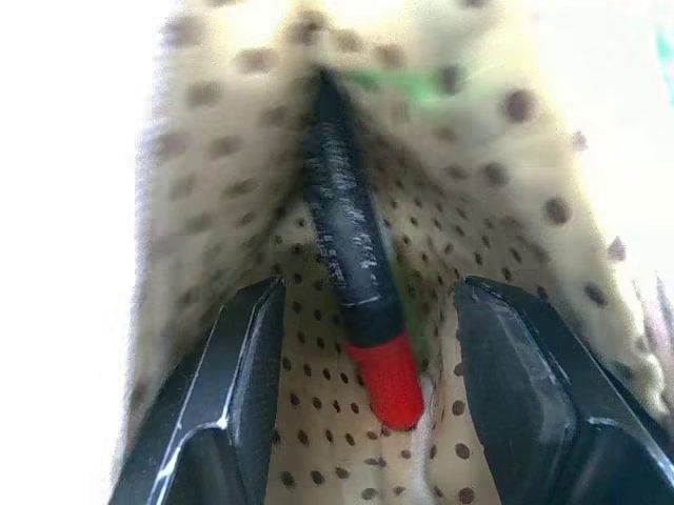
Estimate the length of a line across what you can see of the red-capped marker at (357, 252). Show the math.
Real span: about 1.4 cm
Opposite edges: (327, 260), (383, 246)
Span in pixels = sqrt((383 - 327)^2 + (260 - 246)^2) = 58 px
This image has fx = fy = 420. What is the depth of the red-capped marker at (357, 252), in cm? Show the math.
Distance = focal length * real span / span in pixels = 420 * 1.4 / 58 = 10.1 cm
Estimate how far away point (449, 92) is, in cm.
6.1
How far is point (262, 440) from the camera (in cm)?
7.0
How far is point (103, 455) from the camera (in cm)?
6.1
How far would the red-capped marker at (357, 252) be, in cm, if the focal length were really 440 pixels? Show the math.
Distance = focal length * real span / span in pixels = 440 * 1.4 / 58 = 10.6 cm
